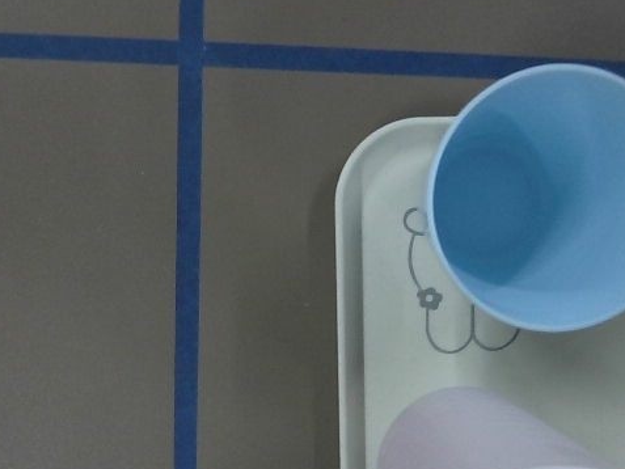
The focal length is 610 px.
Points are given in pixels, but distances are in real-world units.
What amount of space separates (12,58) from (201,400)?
169 millimetres

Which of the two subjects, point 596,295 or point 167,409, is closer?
point 596,295

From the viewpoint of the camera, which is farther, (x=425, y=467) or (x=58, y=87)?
(x=58, y=87)

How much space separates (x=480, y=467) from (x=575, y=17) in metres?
0.212

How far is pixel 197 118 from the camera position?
0.890ft

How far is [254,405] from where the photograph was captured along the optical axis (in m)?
0.271

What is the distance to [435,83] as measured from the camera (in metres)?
0.273

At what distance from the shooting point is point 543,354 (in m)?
0.267

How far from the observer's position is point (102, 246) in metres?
0.272

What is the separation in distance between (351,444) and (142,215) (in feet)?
0.448

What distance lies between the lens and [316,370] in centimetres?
27.2

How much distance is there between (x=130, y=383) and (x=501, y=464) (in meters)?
0.176

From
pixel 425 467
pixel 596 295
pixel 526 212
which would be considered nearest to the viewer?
pixel 425 467

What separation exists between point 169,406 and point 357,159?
13.7 centimetres

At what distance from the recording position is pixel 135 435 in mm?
271

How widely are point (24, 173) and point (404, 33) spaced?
6.95 inches

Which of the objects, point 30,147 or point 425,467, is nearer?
point 425,467

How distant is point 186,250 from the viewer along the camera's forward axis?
0.889 feet

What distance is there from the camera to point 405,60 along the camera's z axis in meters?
0.272

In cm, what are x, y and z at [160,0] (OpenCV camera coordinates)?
(-6.6, -10.1, 27.2)

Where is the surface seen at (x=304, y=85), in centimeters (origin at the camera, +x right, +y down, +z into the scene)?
(-0.3, -6.5, 27.2)

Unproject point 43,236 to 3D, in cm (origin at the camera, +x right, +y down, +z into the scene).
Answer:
(-11.6, 0.1, 27.1)

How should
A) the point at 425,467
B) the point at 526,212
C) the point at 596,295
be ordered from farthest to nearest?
1. the point at 526,212
2. the point at 596,295
3. the point at 425,467
